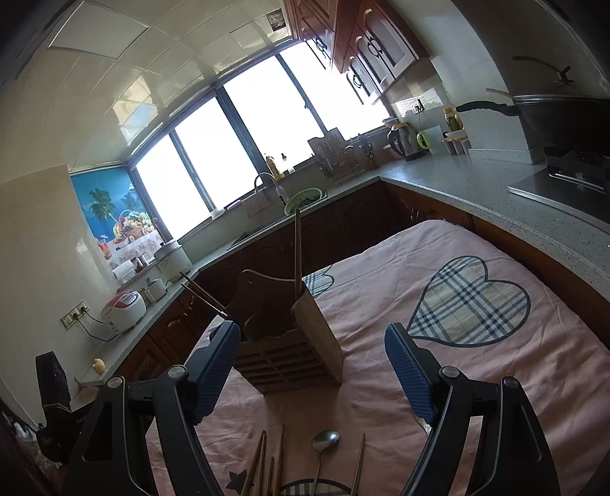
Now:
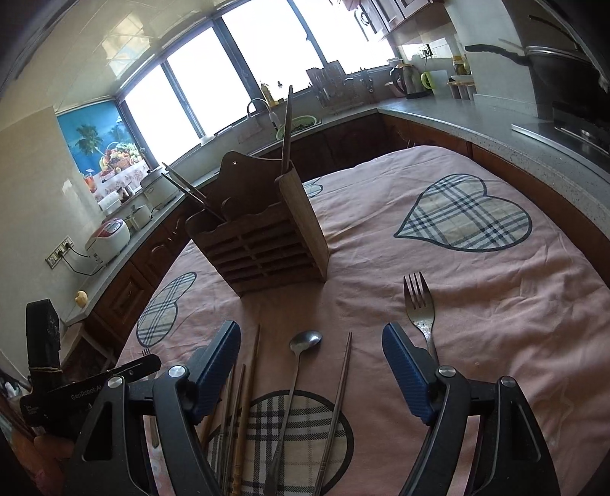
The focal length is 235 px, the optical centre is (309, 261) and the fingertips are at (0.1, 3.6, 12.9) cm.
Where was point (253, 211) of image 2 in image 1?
[273, 333]
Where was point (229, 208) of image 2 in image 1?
[250, 328]
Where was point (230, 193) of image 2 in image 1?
[249, 309]
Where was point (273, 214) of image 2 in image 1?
[291, 338]
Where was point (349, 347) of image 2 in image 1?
[363, 445]
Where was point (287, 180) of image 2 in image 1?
[302, 306]
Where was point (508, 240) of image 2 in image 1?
[506, 330]
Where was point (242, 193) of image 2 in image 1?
[260, 309]
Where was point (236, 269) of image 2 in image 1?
[259, 375]
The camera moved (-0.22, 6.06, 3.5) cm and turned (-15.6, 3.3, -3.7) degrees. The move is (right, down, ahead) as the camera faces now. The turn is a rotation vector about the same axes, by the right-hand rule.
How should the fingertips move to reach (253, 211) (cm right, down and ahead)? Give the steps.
Match in image 1: (273, 333)
Lens distortion: too large to triangulate
Estimated depth ≈ 28.4 cm
Right of the camera ≈ -7.0 cm
Down from the camera ≈ -6.3 cm
Offset = (right, down, depth) − fingertips = (-7.0, -6.3, 28.4) − (0.1, 3.6, 12.9) = (-7.1, -9.9, 15.5) cm
Between the fingers? no
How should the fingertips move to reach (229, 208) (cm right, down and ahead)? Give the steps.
Match in image 1: (250, 328)
Lens distortion: too large to triangulate
Estimated depth ≈ 24.1 cm
Right of the camera ≈ -8.8 cm
Down from the camera ≈ -5.7 cm
Offset = (right, down, depth) − fingertips = (-8.8, -5.7, 24.1) − (0.1, 3.6, 12.9) = (-8.9, -9.3, 11.2) cm
Between the fingers? no
